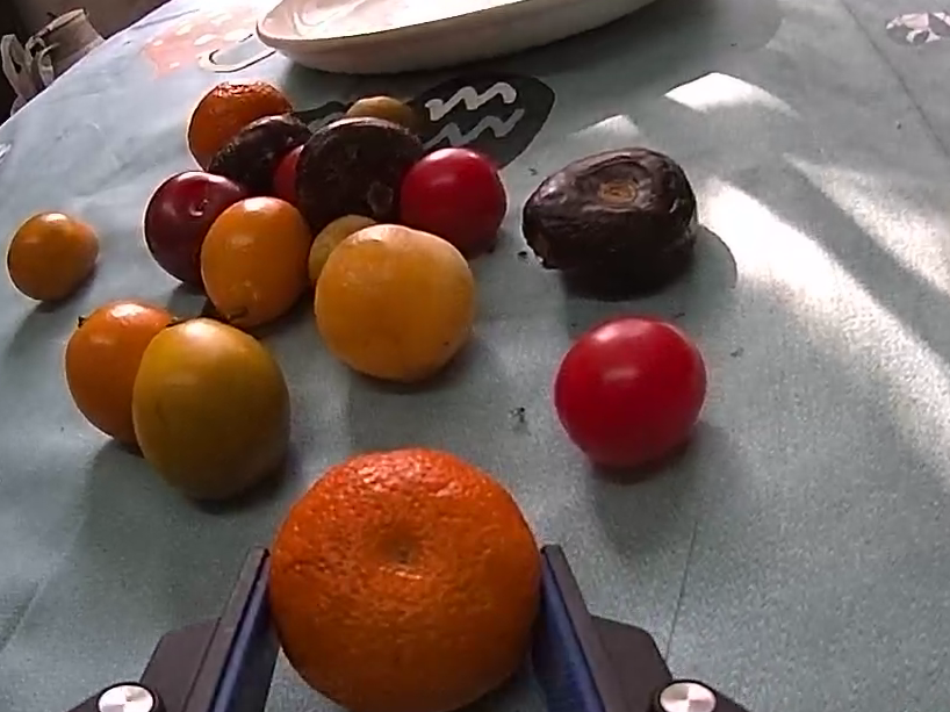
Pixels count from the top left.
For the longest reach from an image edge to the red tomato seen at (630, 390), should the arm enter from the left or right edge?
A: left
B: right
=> A
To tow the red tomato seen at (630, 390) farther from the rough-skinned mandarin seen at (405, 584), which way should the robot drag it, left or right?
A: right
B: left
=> A
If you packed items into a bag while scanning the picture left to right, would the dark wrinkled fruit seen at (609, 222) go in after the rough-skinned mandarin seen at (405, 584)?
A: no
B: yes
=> B
